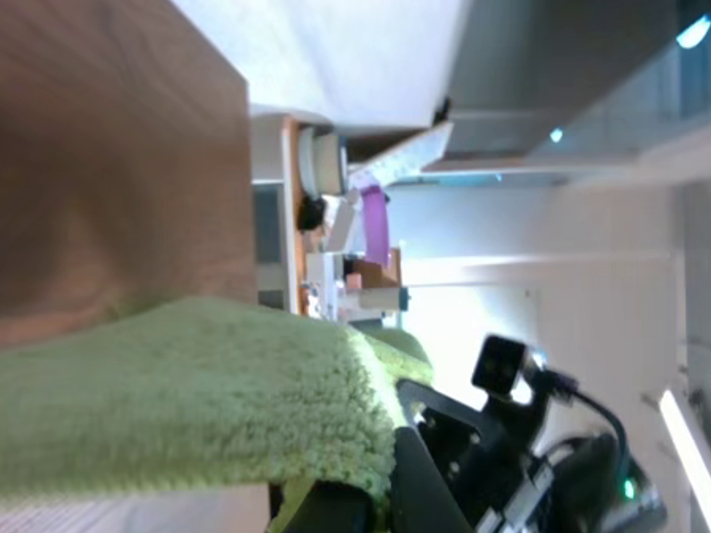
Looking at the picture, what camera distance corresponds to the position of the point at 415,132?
1544 millimetres

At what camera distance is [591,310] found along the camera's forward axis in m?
3.232

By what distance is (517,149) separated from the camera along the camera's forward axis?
7.102ft

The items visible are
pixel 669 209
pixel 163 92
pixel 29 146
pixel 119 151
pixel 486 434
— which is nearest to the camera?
pixel 486 434

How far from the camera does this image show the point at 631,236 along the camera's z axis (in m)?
3.148

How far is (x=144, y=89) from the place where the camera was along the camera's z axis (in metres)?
0.541

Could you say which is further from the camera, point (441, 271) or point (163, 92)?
point (441, 271)

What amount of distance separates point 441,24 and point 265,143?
572mm

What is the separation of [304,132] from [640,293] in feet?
8.996

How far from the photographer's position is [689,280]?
9.819ft

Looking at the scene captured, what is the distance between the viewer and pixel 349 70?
960mm

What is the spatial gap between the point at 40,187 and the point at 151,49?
250 millimetres

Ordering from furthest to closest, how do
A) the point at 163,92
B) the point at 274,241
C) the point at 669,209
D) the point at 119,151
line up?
1. the point at 669,209
2. the point at 274,241
3. the point at 163,92
4. the point at 119,151

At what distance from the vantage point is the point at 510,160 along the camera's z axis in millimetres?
2288

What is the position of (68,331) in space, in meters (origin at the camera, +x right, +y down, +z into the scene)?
(-0.222, 0.050, 0.406)

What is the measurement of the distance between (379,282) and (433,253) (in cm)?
125.6

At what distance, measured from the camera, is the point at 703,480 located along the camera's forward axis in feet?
7.442

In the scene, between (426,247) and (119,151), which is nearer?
(119,151)

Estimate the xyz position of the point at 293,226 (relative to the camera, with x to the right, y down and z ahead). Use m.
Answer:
(-0.148, -0.096, 1.254)

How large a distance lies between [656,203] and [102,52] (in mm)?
3374

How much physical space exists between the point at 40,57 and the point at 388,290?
1586 mm

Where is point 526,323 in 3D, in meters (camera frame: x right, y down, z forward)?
(1.102, 0.367, 3.265)

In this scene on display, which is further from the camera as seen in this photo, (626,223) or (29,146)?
(626,223)
